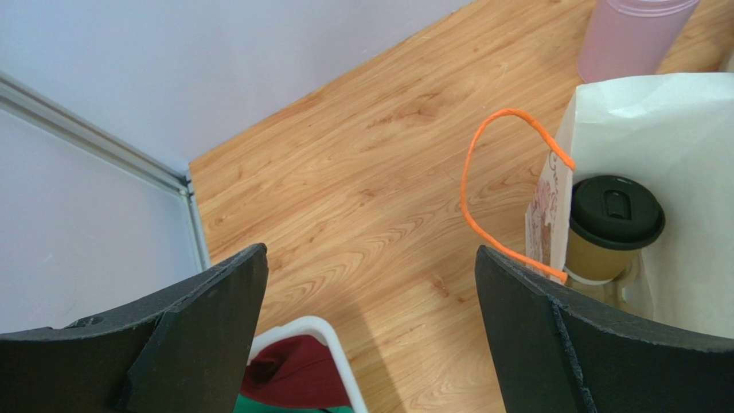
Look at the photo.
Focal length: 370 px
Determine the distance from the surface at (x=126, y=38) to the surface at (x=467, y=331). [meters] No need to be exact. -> Looks like 0.59 m.
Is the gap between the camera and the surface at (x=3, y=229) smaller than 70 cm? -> yes
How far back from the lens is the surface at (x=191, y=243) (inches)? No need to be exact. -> Depth: 27 in.
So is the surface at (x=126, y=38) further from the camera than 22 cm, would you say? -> yes
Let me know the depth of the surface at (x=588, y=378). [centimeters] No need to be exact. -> 7 cm from the camera.
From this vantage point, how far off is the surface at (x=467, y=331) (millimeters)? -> Estimated at 478 mm.
